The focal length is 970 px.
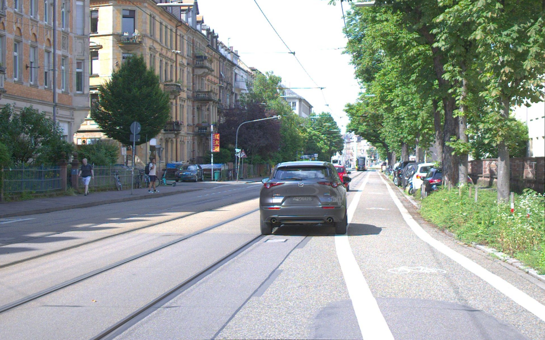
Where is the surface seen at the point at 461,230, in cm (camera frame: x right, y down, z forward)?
(405, 135, 2067)

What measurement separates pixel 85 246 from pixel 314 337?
10193 millimetres

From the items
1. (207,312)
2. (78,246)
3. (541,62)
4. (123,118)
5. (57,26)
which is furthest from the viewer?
(123,118)

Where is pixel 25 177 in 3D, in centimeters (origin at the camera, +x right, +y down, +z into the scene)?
(-996, 46, 3955)

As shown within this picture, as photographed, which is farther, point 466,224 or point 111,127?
point 111,127

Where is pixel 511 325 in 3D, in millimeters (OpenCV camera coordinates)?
(2294, 1499, 9249)

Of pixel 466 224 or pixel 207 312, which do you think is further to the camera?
pixel 466 224

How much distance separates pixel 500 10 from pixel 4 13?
33730 mm

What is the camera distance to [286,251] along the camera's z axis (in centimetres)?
1657

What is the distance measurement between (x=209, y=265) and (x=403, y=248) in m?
4.13

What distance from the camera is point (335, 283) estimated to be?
1220 centimetres

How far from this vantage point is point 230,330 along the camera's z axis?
28.6 ft

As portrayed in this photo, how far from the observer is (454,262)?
48.5ft

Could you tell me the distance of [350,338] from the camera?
27.4 feet

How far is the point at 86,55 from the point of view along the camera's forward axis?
6339cm

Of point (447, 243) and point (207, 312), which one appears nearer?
point (207, 312)

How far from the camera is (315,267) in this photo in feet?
46.1

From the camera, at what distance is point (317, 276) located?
12946 millimetres

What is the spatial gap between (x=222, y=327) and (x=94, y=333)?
115 centimetres

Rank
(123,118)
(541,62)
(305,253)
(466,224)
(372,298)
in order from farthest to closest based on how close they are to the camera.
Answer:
1. (123,118)
2. (466,224)
3. (541,62)
4. (305,253)
5. (372,298)

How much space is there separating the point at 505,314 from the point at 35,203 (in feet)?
89.5

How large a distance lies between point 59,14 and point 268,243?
144ft

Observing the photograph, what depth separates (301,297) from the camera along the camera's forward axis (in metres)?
10.9
